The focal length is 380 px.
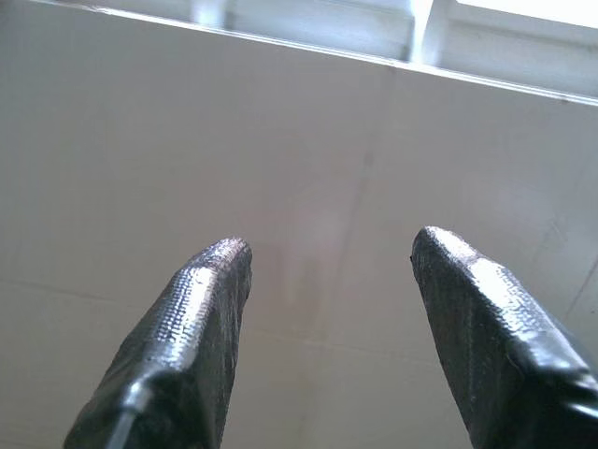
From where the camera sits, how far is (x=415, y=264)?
0.103m

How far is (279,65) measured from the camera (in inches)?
11.31

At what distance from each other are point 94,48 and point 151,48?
4.3cm

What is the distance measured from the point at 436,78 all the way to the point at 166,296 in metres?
0.274

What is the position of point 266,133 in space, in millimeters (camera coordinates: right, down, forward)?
(-27, -69, 304)

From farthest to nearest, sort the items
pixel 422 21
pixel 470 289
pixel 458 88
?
pixel 422 21, pixel 458 88, pixel 470 289

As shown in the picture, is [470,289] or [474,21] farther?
[474,21]

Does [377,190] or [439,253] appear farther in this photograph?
[377,190]

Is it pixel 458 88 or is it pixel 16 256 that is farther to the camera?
pixel 16 256

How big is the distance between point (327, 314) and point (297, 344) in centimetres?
4.5

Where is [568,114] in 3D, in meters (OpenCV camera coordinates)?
(0.201, -0.079, 0.283)

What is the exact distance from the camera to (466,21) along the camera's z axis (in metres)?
0.323

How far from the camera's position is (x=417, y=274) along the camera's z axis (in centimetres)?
10.1

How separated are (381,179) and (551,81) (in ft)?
0.616

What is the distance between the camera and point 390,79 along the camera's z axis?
28.5cm

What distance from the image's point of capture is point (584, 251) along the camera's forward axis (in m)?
0.323

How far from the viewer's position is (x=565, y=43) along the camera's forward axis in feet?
1.076

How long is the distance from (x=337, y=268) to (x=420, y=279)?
0.798 ft

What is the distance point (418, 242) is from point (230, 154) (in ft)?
0.776

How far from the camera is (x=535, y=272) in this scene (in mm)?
334

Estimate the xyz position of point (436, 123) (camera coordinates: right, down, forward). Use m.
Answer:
(0.106, -0.074, 0.293)

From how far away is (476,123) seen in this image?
29.1 cm

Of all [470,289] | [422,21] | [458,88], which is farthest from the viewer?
[422,21]
